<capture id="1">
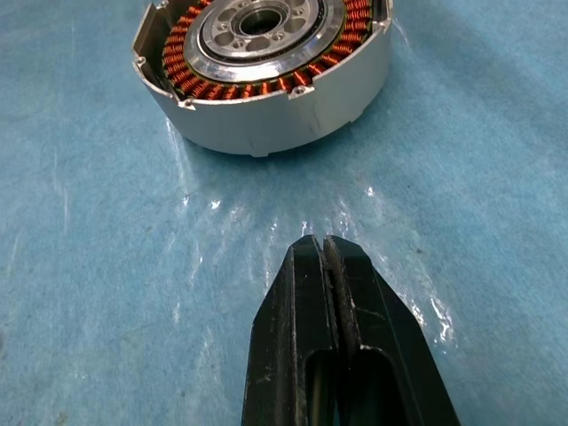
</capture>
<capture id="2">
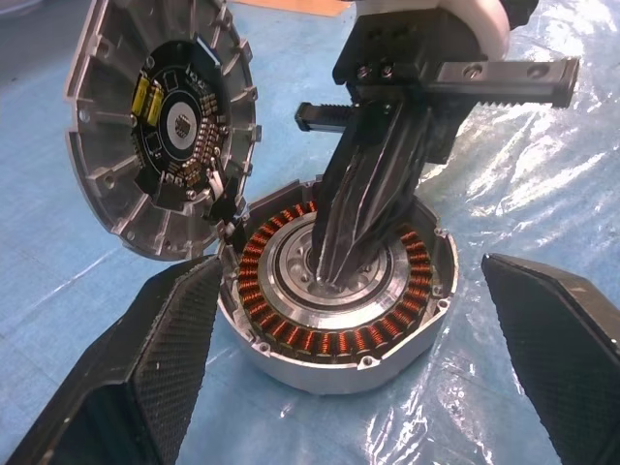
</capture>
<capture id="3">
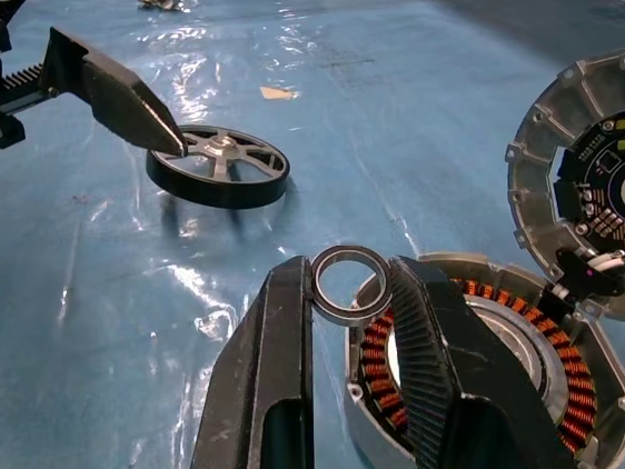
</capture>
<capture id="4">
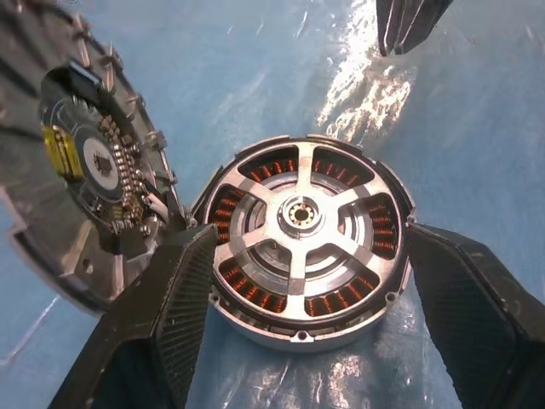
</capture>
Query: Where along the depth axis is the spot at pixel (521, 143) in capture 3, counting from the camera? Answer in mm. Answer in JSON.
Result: {"answer_mm": 158}
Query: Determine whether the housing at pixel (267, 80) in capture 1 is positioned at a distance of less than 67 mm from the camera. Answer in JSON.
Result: {"answer": false}
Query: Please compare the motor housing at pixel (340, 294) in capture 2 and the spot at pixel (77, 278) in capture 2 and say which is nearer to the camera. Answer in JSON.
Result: {"answer": "motor housing at pixel (340, 294) in capture 2"}
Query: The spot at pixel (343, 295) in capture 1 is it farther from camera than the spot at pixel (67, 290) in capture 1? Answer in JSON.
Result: {"answer": false}
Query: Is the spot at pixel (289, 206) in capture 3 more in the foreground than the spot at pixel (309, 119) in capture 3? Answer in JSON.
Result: {"answer": true}
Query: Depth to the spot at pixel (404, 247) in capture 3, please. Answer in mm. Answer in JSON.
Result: {"answer_mm": 221}
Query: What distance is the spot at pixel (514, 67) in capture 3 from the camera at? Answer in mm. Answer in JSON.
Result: {"answer_mm": 393}
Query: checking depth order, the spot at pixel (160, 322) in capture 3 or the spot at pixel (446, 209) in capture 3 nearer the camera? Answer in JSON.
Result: {"answer": "spot at pixel (160, 322) in capture 3"}
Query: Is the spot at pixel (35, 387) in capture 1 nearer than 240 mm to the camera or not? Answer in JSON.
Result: {"answer": true}
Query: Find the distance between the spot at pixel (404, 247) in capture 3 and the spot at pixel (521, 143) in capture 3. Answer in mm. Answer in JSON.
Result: {"answer_mm": 79}
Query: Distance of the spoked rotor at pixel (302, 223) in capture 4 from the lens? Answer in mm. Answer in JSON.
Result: {"answer_mm": 132}
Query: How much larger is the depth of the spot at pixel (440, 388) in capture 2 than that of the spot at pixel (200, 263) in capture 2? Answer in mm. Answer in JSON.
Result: {"answer_mm": 42}
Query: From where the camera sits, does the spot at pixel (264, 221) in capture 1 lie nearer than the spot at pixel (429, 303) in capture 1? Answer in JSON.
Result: {"answer": false}
